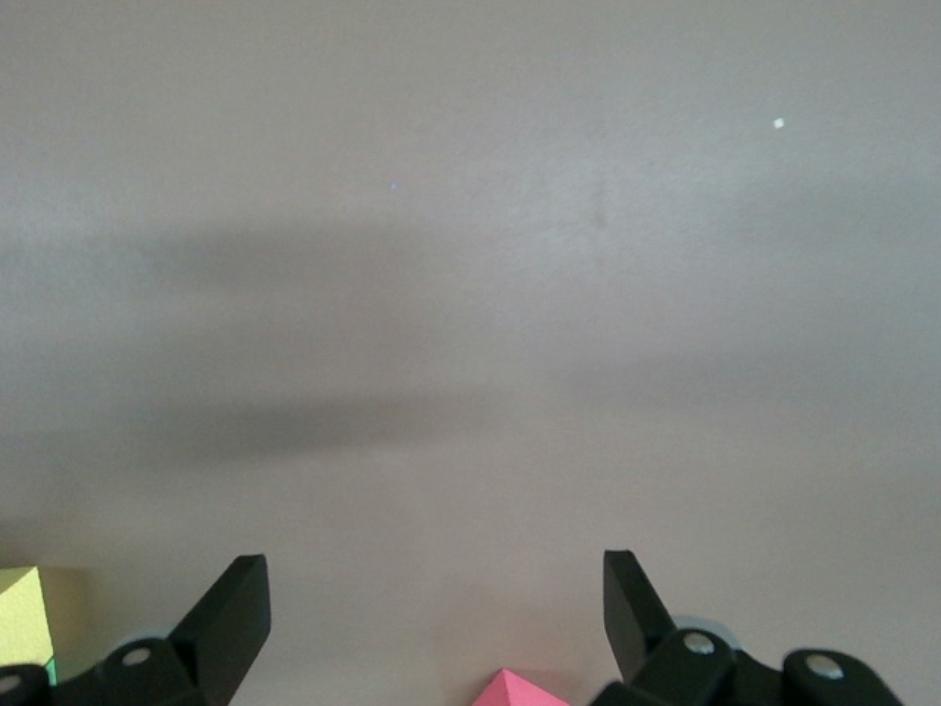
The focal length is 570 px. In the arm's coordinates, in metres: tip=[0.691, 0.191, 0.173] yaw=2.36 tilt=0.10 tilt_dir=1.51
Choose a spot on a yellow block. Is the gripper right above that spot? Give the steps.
Yellow block: at (31, 606)
Where the gripper would land: (432, 400)
Gap right in the image: about -0.234 m
Gap up in the image: about -0.114 m
Image right, in the arm's axes = (cos(yaw), sin(yaw)) = (cos(2.36), sin(2.36)) = (-0.710, 0.704)
Image up, in the arm's axes = (-sin(yaw), cos(yaw)) = (-0.704, -0.710)
Move = gap right * image right + gap up * image up = -0.234 * (-0.710, 0.704) + (-0.114) * (-0.704, -0.710) = (0.246, -0.084) m
Target = tip + move = (0.691, 0.191) + (0.246, -0.084) = (0.937, 0.107) m
Distance to move = sqrt(0.246^2 + (-0.084)^2) = 0.260 m
Lined up (within 0.02 m)? 0.260 >= 0.02, so no
